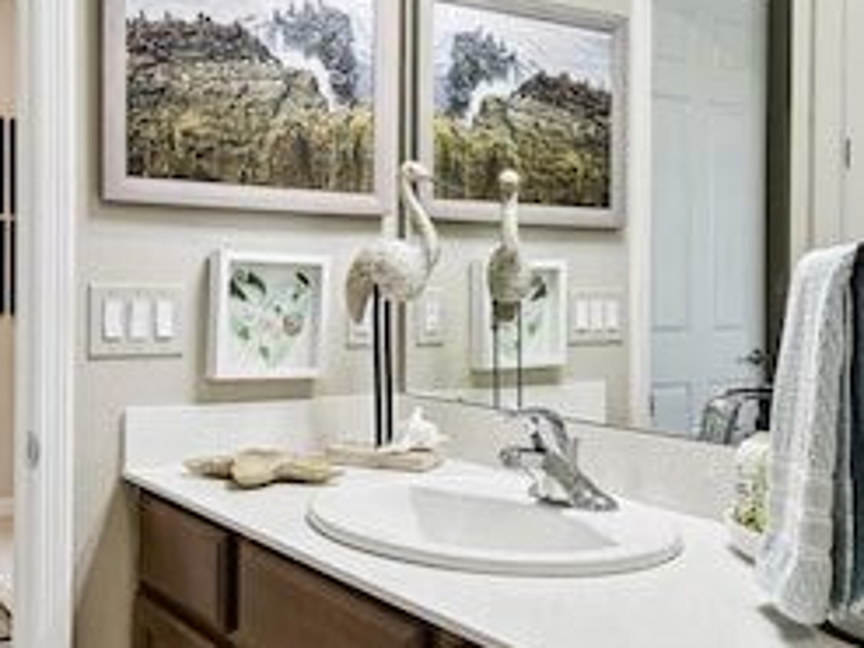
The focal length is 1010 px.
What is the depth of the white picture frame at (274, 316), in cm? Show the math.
Edges: (267, 252), (267, 381)
True size ≈ 23.8 cm
Size in pixels = 381 - 252 = 129 px
Distance from the camera = focal length * true size / size in pixels = 1010 * 23.8 / 129 = 186.3 cm
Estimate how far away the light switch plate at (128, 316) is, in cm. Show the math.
Edges: (87, 321), (182, 321)
True size ≈ 16.4 cm
Size in pixels = 182 - 87 = 95 px
Distance from the camera = focal length * true size / size in pixels = 1010 * 16.4 / 95 = 174.4 cm
